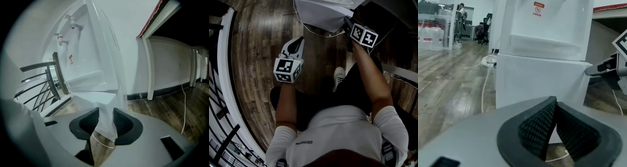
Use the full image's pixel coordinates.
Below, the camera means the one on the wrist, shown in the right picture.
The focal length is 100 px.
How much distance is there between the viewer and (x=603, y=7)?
38.2 cm

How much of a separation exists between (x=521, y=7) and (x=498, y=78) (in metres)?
0.210

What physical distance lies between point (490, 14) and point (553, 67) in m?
4.068

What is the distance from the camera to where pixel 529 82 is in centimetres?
28.7

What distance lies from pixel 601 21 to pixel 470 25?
5424 millimetres

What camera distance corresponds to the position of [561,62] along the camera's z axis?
271mm

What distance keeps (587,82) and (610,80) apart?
3.26 inches

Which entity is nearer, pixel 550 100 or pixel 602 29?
pixel 550 100

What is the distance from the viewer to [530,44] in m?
0.267

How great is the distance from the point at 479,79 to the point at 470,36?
4681 millimetres

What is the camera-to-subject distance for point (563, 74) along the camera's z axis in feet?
0.928

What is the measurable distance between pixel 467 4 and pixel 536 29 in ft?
19.411

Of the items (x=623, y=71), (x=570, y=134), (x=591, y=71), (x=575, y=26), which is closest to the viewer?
(x=570, y=134)

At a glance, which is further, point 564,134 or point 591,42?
point 591,42

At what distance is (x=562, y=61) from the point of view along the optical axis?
0.921 ft

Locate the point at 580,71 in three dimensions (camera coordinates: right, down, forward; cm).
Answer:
(17.7, -3.0, 28.4)

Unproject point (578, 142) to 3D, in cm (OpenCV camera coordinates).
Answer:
(4.4, 5.5, 8.0)

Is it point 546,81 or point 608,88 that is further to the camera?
point 608,88

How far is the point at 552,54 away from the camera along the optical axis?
29.1 cm

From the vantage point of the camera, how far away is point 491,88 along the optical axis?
91.8 cm

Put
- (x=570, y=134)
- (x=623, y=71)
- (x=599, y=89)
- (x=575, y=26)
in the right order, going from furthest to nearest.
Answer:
(x=599, y=89) > (x=575, y=26) > (x=623, y=71) > (x=570, y=134)

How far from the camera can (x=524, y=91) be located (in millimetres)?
297

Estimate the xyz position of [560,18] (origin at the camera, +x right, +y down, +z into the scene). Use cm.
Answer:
(11.6, -21.1, 27.2)
